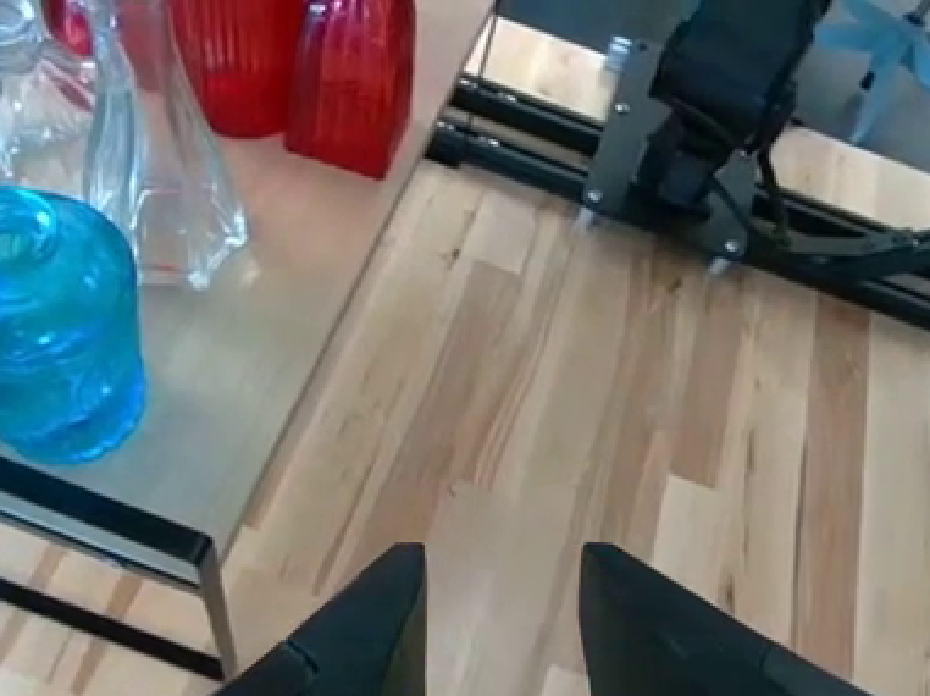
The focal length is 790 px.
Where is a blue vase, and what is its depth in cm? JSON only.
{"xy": [15, 291], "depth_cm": 22.8}
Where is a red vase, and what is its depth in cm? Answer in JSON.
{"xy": [357, 35], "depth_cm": 33.2}
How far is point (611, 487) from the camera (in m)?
0.497
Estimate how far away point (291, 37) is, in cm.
34.7
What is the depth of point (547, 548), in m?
0.470
